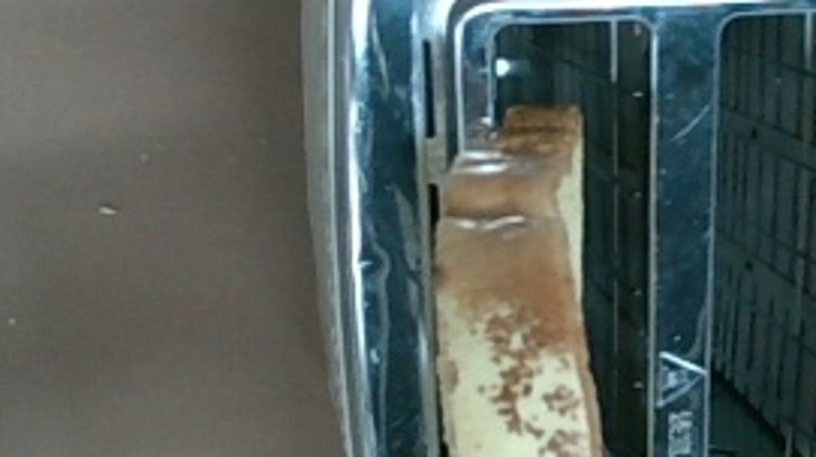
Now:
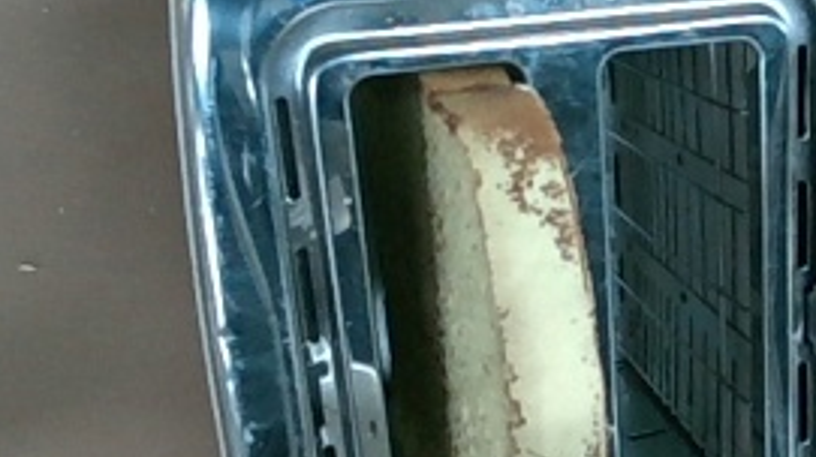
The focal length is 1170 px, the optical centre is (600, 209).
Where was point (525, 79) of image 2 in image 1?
[650, 36]
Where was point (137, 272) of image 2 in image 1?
[212, 221]
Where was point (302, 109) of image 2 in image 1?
[445, 52]
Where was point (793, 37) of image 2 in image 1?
out of view
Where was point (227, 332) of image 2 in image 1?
[362, 257]
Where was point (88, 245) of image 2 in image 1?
[168, 192]
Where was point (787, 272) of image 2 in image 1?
out of view
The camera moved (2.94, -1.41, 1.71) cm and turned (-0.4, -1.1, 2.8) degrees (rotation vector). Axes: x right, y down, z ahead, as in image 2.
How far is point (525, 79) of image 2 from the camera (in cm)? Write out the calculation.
Same point in image 1: (650, 36)
Lens distortion: small
With the camera's turn undone = (650, 36) rotated by (0.4, 1.1, -2.8) degrees = (664, 25)
Disparity in x = 664 − 525 = 139 px
Pixels from centre = 664 − 600 = 64 px
Depth = (focal length × move right − pixels from centre × move ahead) / disparity = (1170 × 2.94 − 64 × 1.71) / 139 = (3439.8 − 109.44) / 139 = 3330.36 / 139 = 24.0 cm
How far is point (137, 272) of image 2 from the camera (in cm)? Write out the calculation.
Same point in image 1: (212, 221)
Lens distortion: small
With the camera's turn undone = (212, 221) rotated by (0.4, 1.1, -2.8) degrees = (238, 231)
Disparity in x = 238 − 137 = 101 px
Pixels from centre = 238 − 600 = -362 px
Depth = (focal length × move right − pixels from centre × move ahead) / disparity = (1170 × 2.94 − (-362) × 1.71) / 101 = (3439.8 − (-619.02)) / 101 = 4058.82 / 101 = 40.2 cm
